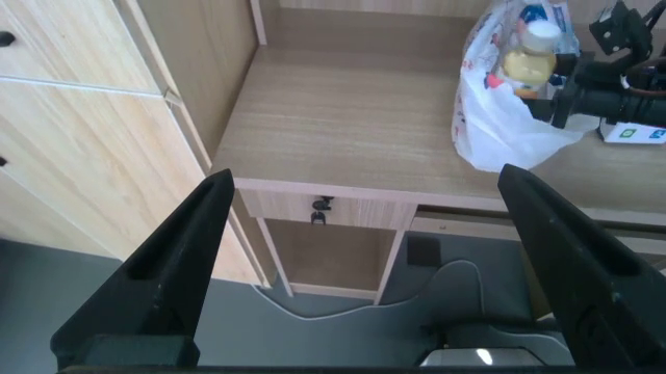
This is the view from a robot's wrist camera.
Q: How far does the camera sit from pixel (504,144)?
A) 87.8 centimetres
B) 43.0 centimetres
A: B) 43.0 centimetres
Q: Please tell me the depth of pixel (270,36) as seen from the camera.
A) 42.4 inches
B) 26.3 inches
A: B) 26.3 inches
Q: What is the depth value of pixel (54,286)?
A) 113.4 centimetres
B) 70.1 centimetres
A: A) 113.4 centimetres
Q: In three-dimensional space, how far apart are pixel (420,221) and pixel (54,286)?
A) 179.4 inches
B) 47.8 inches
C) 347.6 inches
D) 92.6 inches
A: B) 47.8 inches
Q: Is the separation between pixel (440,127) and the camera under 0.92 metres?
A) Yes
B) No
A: A) Yes
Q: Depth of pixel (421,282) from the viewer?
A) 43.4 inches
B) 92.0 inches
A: A) 43.4 inches
